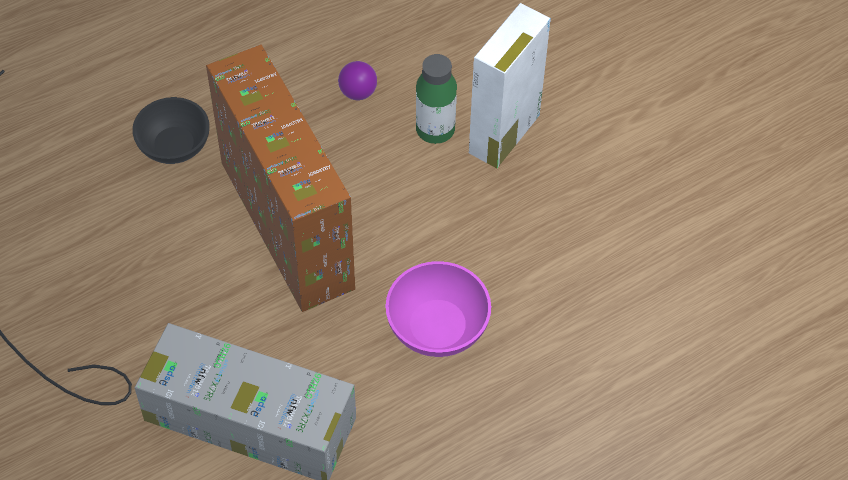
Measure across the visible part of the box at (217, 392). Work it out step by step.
Physical size: about 19.8 cm
Edges: (144, 368), (347, 436)
Apparent size = sqrt((347 - 144)^2 + (436 - 368)^2) = 214 px
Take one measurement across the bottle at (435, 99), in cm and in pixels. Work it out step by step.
Physical size: about 4.0 cm
Edges: (416, 99), (455, 99)
Apparent size = 455 - 416 = 39 px
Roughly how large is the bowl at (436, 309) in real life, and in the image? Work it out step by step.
Physical size: about 10.2 cm
Edges: (386, 309), (490, 309)
Apparent size = 490 - 386 = 104 px
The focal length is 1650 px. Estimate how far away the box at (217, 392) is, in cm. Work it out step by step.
Depth = focal length * physical size / apparent size = 1650 * 19.8 / 214 = 152.7 cm
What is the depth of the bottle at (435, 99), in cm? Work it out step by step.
Depth = focal length * physical size / apparent size = 1650 * 4.0 / 39 = 169.2 cm
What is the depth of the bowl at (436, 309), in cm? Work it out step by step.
Depth = focal length * physical size / apparent size = 1650 * 10.2 / 104 = 161.8 cm
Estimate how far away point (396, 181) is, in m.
1.724
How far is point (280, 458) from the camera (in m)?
1.527
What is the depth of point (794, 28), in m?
1.843
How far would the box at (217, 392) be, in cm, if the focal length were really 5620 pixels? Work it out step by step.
Depth = focal length * physical size / apparent size = 5620 * 19.8 / 214 = 520.0 cm
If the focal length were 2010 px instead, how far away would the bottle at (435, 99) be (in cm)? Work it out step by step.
Depth = focal length * physical size / apparent size = 2010 * 4.0 / 39 = 206.2 cm
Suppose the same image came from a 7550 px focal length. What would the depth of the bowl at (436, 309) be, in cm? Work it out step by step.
Depth = focal length * physical size / apparent size = 7550 * 10.2 / 104 = 740.5 cm
